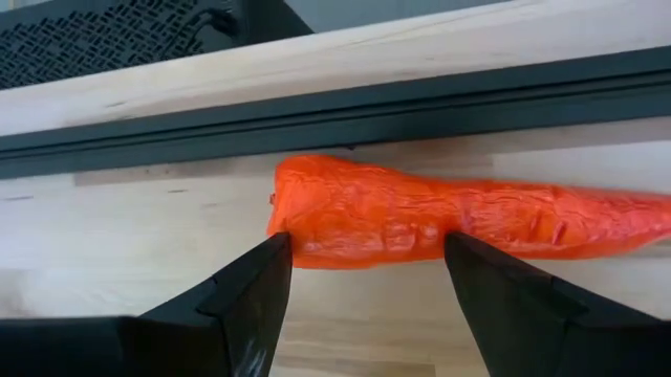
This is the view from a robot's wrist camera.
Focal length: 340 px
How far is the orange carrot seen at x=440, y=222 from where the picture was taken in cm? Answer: Roughly 10.8 cm
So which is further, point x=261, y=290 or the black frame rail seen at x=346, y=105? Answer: The black frame rail seen at x=346, y=105
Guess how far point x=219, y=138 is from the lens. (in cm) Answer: Roughly 13.1 cm
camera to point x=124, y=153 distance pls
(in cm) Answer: Roughly 13.7 cm
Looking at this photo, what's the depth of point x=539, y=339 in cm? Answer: Roughly 6.5 cm
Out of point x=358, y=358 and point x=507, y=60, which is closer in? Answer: Point x=507, y=60
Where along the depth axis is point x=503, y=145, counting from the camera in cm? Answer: Roughly 12.6 cm
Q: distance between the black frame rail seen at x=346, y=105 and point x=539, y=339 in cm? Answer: Roughly 8.9 cm
